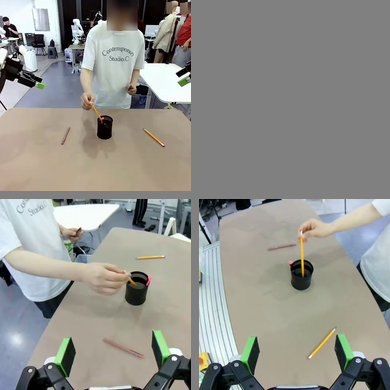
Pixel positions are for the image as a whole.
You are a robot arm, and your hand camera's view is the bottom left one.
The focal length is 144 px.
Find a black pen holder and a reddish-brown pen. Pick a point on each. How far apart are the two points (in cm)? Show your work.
Black pen holder: pixel (137, 289), depth ≈ 46.6 cm
Reddish-brown pen: pixel (124, 348), depth ≈ 44.2 cm
Difference across the image ≈ 19.3 cm
Depth difference = 46.6 - 44.2 = 2.4 cm
Straight-line distance = sqrt(difference across the image^2 + depth difference^2) = sqrt(19.3^2 + 2.4^2) = 19.4 cm
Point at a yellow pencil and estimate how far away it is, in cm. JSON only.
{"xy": [150, 257], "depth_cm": 69.5}
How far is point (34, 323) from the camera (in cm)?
158.2
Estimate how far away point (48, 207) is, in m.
0.544
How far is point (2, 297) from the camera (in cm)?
186.5
